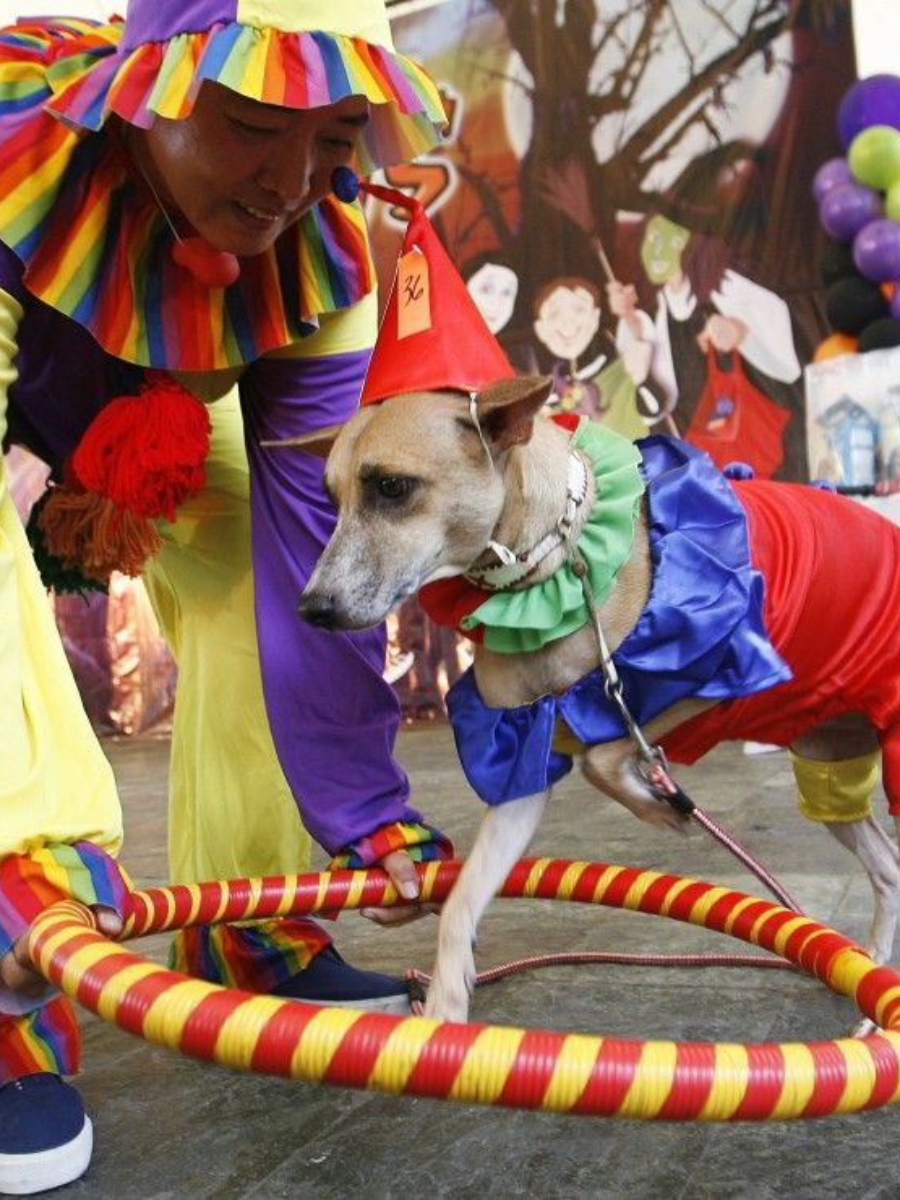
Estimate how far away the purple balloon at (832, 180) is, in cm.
593.0
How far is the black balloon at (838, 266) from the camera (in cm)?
589.5
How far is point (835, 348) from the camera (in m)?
5.793
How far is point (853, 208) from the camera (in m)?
5.742
